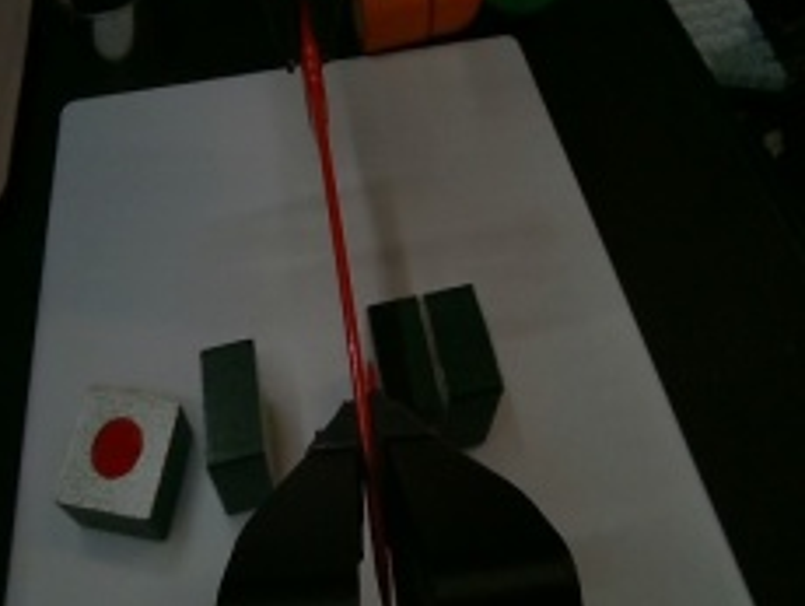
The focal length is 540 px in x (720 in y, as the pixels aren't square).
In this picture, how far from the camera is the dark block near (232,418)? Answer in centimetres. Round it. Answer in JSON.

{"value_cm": 19}

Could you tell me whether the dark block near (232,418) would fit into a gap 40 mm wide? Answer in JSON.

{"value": true}

